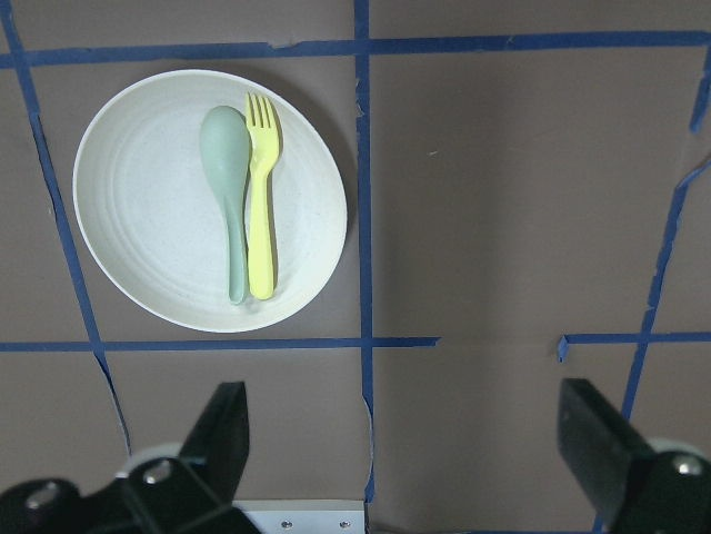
depth reading for the plate at (146, 210) (mm)	399
depth reading for the surface at (319, 239) (mm)	403
depth reading for the surface at (134, 391) (mm)	479
depth reading for the surface at (652, 130) (mm)	376
depth reading for the surface at (262, 477) (mm)	521
depth reading for the surface at (606, 260) (mm)	418
the surface at (281, 495) vs the surface at (479, 273) closest	surface at (479, 273)
